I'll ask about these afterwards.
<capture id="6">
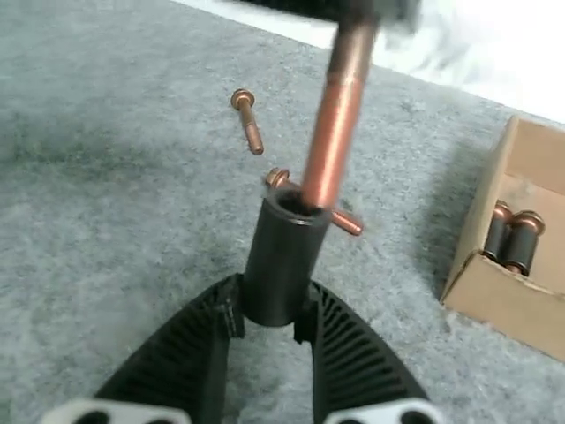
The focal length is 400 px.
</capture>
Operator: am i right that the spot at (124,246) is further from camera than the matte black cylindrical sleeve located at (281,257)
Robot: yes
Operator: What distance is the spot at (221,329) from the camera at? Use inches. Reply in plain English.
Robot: The z-distance from the camera to the spot at (221,329) is 4 in.
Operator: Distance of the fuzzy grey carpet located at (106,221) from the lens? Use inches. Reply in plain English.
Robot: The estimated depth of the fuzzy grey carpet located at (106,221) from the camera is 10 in.
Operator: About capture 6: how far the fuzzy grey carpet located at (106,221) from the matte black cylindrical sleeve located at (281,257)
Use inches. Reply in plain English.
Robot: As the crow flies, the fuzzy grey carpet located at (106,221) to the matte black cylindrical sleeve located at (281,257) is 7 in.
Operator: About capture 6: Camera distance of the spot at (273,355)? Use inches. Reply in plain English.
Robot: The spot at (273,355) lies at roughly 8 in from the camera.
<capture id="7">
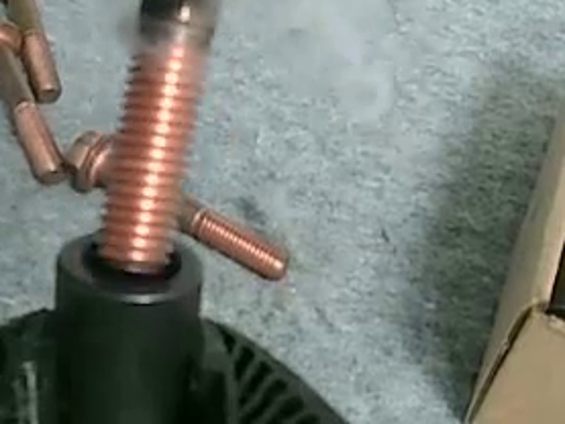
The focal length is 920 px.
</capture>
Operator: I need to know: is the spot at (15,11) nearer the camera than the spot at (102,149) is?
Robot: no
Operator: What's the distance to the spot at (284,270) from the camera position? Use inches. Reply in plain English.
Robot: From where the picture was taken, the spot at (284,270) is about 11 in away.
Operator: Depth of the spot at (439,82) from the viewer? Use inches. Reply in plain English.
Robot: Seen from the camera, the spot at (439,82) lies at a depth of 14 in.
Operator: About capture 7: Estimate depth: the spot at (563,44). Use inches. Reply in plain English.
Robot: The camera sees the spot at (563,44) at a depth of 15 in.
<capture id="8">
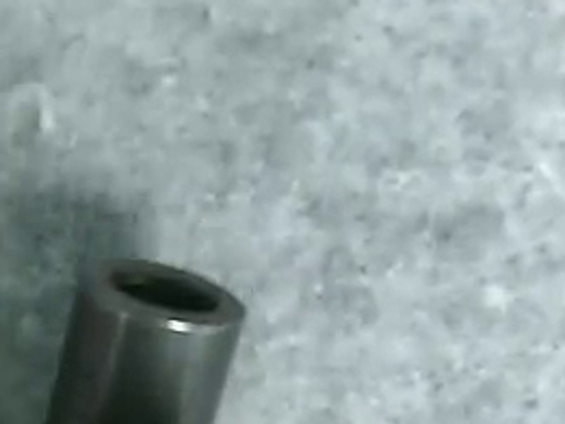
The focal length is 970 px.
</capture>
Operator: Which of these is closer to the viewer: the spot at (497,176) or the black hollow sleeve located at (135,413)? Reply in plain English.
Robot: Of the two, the spot at (497,176) and the black hollow sleeve located at (135,413), the one nearest the camera is the black hollow sleeve located at (135,413).
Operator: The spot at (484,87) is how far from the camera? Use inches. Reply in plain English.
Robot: Measured from the camera, the spot at (484,87) is 5 in away.
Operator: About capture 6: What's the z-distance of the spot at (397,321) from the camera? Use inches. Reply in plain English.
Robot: The spot at (397,321) appears at a camera distance of 9 in.
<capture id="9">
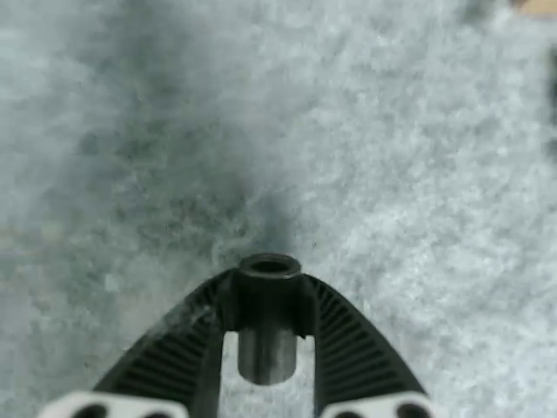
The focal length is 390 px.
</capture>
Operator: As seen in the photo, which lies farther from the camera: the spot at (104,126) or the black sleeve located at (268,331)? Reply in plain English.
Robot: For the spot at (104,126) versus the black sleeve located at (268,331), the deeper object is the spot at (104,126).
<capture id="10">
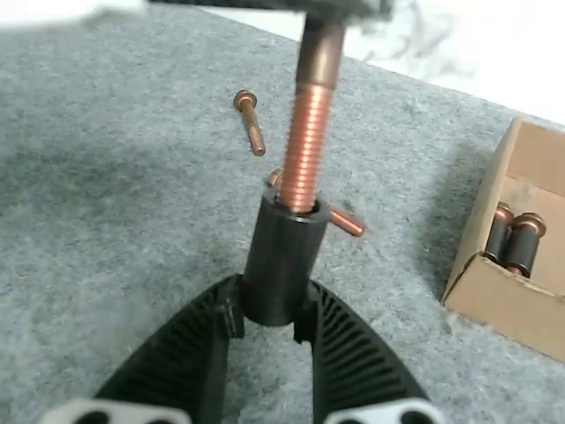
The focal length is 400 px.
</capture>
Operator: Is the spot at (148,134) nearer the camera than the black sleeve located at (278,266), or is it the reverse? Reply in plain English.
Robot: Between the spot at (148,134) and the black sleeve located at (278,266), the one closer to the camera is the black sleeve located at (278,266).
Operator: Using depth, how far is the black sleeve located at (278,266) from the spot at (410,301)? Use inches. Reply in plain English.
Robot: distance from the black sleeve located at (278,266) to the spot at (410,301) is roughly 6 in
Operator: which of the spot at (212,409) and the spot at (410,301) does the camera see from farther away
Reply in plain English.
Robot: Of the two, the spot at (212,409) and the spot at (410,301), the farther is the spot at (410,301).
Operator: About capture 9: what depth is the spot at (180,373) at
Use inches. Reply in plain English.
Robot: The scene depth at the spot at (180,373) is 3 in.
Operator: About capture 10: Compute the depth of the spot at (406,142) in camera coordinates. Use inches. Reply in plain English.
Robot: The distance from the camera to the spot at (406,142) is 14 in.
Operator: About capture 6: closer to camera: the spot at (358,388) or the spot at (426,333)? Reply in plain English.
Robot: Comparing how far the spot at (358,388) and the spot at (426,333) are from the camera, the nearer is the spot at (358,388).
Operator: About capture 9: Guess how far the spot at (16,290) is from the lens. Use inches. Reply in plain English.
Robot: The camera's distance to the spot at (16,290) comes out to 6 in.
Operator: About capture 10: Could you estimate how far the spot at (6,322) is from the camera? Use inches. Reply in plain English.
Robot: The spot at (6,322) has a depth from the camera of 8 in.
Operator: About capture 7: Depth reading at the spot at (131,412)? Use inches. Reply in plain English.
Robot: Relative to the camera, the spot at (131,412) sits at a depth of 4 in.
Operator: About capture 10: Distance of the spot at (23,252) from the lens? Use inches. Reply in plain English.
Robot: The distance between the lens and the spot at (23,252) is 9 in.
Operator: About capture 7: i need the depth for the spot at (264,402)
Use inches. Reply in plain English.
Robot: Relative to the camera, the spot at (264,402) sits at a depth of 4 in.
